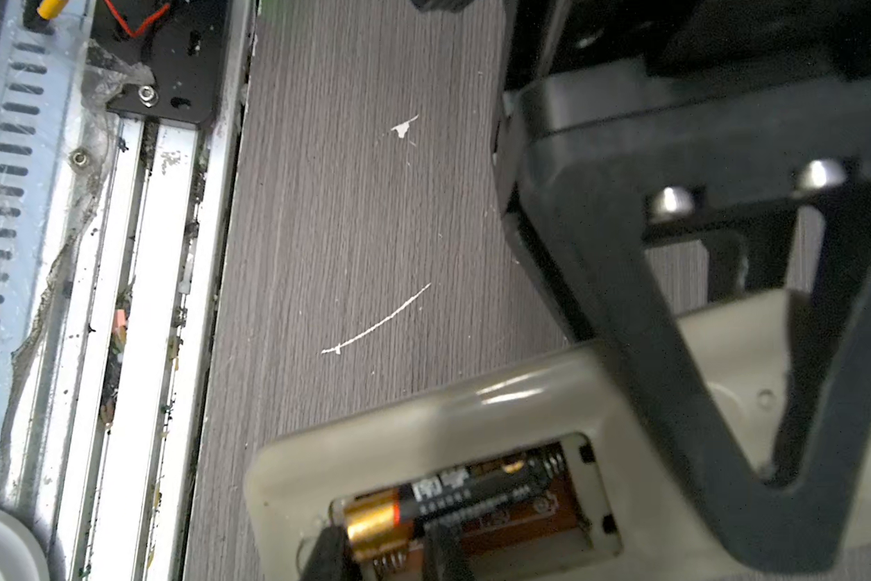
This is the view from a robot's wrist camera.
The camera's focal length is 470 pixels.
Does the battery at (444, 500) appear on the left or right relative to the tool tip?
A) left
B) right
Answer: B
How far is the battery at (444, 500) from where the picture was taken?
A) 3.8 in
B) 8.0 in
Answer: A
